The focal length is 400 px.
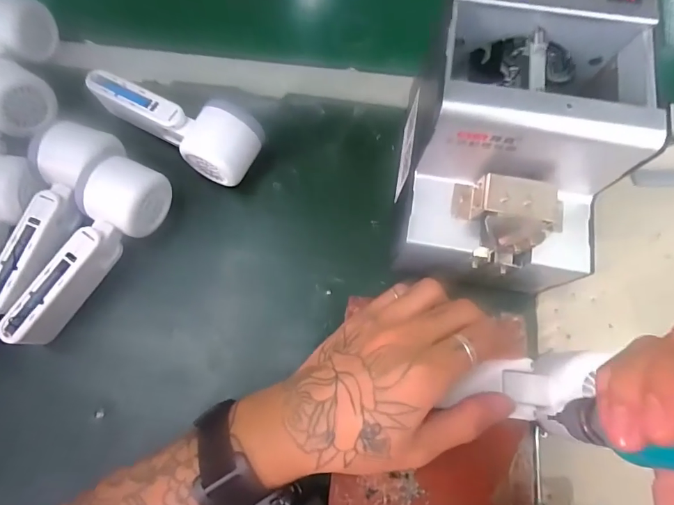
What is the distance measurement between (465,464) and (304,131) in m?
0.296

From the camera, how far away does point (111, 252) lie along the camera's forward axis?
0.325m

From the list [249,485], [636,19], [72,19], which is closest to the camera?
[249,485]

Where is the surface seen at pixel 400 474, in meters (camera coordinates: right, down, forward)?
(0.041, 0.146, 0.270)

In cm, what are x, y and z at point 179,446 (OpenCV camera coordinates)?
(-9.6, 11.9, 24.3)

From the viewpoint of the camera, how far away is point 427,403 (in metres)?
0.227

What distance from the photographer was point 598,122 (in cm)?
22.7

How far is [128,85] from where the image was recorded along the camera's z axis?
1.141 feet

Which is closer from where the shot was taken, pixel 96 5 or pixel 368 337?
pixel 368 337

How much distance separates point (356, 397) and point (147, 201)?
223mm

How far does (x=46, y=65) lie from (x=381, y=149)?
0.328 m

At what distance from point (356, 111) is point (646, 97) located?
22.1 cm

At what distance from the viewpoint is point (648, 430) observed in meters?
0.150

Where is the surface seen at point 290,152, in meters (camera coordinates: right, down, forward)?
(-0.043, -0.092, 0.371)

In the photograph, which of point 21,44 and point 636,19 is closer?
point 636,19

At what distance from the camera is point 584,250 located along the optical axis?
0.913 feet

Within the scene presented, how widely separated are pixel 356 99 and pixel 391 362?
0.870 ft

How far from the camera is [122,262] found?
0.335m

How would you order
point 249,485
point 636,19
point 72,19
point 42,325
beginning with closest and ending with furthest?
1. point 249,485
2. point 636,19
3. point 42,325
4. point 72,19

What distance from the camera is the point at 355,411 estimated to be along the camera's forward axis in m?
0.227

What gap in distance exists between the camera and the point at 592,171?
11.32 inches

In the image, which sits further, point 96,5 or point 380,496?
point 96,5

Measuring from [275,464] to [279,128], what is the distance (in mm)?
273
